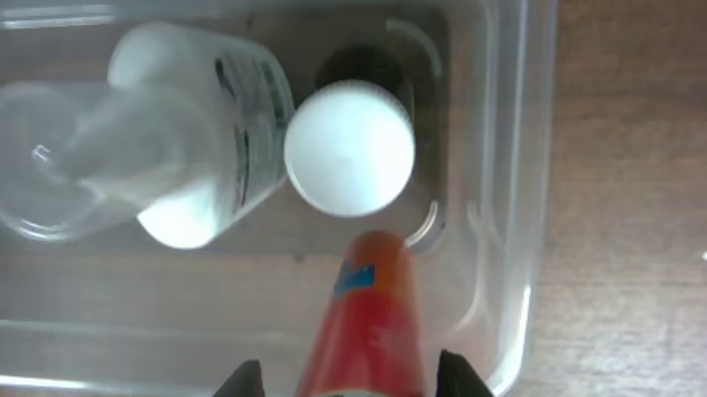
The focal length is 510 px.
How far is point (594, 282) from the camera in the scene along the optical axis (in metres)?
0.24

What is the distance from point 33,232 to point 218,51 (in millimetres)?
75

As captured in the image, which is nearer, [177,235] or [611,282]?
[177,235]

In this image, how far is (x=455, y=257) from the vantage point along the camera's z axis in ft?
0.79

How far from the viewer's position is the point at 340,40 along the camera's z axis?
0.728 ft

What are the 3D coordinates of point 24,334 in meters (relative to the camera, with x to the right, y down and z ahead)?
(-0.184, 0.076, 0.274)

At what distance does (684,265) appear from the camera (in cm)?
23.2

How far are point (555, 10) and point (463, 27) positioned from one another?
0.04 metres

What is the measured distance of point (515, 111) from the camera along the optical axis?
223 millimetres

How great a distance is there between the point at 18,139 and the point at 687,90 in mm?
237

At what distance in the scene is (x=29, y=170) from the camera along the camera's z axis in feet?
0.31

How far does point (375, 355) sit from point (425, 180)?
149 mm

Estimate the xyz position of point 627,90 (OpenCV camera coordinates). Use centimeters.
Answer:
(11.4, -4.5, 21.7)

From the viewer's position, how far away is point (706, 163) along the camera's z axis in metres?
0.22

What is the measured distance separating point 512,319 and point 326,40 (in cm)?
15.5

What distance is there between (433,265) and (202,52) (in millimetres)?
149

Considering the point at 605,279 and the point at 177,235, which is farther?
the point at 605,279

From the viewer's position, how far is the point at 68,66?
23.5 cm

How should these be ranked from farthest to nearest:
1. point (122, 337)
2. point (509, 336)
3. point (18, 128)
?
point (122, 337) > point (509, 336) > point (18, 128)

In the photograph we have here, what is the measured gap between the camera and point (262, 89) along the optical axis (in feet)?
0.57

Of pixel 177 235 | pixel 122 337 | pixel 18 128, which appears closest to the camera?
pixel 18 128

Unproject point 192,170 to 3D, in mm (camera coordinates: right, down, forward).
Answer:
(-41, -7, 127)
